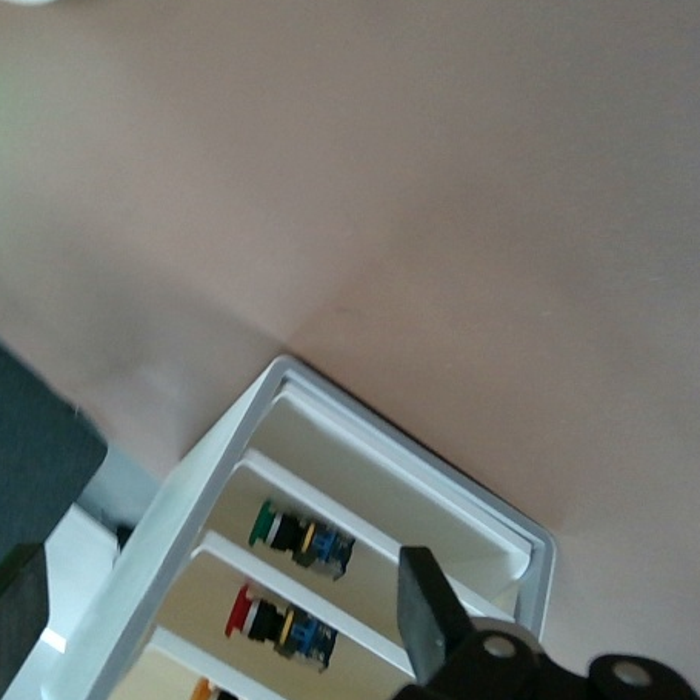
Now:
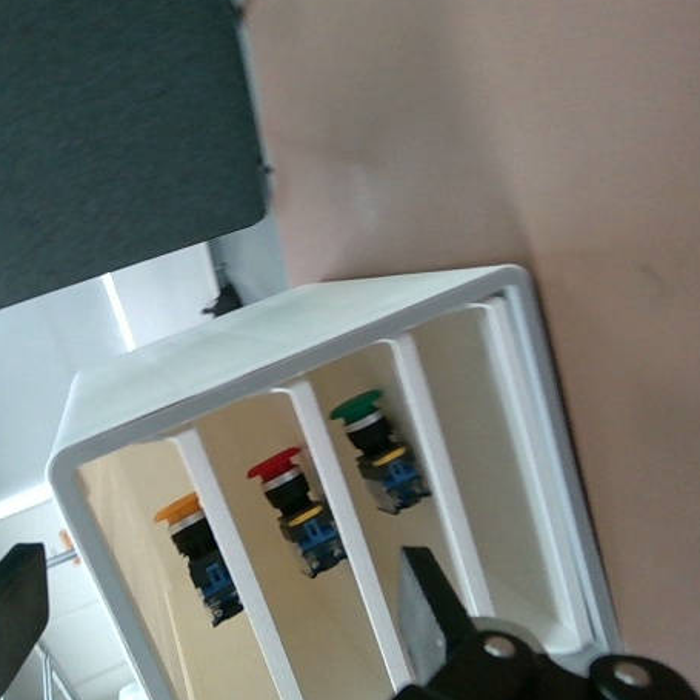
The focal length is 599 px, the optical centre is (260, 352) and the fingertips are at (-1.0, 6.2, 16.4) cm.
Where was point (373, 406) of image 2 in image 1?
[271, 514]
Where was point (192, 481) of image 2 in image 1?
[192, 669]
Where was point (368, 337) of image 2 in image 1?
[227, 470]
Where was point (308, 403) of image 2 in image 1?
[224, 546]
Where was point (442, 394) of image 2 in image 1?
[306, 468]
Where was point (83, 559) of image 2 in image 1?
out of view
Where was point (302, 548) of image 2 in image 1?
[303, 652]
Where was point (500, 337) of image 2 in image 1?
[306, 405]
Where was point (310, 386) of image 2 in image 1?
[215, 533]
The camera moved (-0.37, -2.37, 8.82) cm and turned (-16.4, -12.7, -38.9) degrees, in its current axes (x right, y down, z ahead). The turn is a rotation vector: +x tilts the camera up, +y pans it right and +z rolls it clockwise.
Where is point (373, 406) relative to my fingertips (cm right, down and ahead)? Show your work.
Match in image 1: (271, 514)
Lens distortion: small
With the camera's turn undone = (271, 514) rotated by (16.4, 12.7, 38.9) degrees = (347, 367)
Shift in y = 367 − 406 = -39 px
Pixels from centre = 367 − 352 = 15 px
Depth = (focal length × move down − pixels from centre × move ahead) ÷ shift = (599 × (-2.37) − 15 × 8.82) ÷ (-39) = (-1419.63 − 132.3) ÷ (-39) = -1551.93 ÷ (-39) = 39.8 cm
Right of the camera = (x − centre x) × depth ÷ focal length = (373 − 260) × 39.8 ÷ 599 = 7.5 cm
Down from the camera = (y − centre y) × depth ÷ focal length = (406 − 352) × 39.8 ÷ 599 = 3.6 cm
From the fingertips = (right, down, depth) − fingertips = (7.5, 3.6, 39.8) − (-1.0, 6.2, 16.4) = (8.5, -2.6, 23.4) cm
Between the fingers? no
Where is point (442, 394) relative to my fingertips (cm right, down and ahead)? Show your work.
Match in image 1: (306, 468)
Lens distortion: small
With the camera's turn undone = (306, 468) rotated by (16.4, 12.7, 38.9) degrees = (404, 356)
Shift in x = 404 − 442 = -38 px
Pixels from centre = 404 − 260 = 144 px
Depth = (focal length × move right − pixels from centre × move ahead) ÷ shift = (599 × (-0.37) − 144 × 8.82) ÷ (-38) = (-221.63 − 1270.08) ÷ (-38) = -1491.71 ÷ (-38) = 39.3 cm
Right of the camera = (x − centre x) × depth ÷ focal length = (442 − 260) × 39.3 ÷ 599 = 11.9 cm
Down from the camera = (y − centre y) × depth ÷ focal length = (394 − 352) × 39.3 ÷ 599 = 2.8 cm
From the fingertips = (right, down, depth) − fingertips = (11.9, 2.8, 39.3) − (-1.0, 6.2, 16.4) = (12.9, -3.4, 22.9) cm
Between the fingers? no
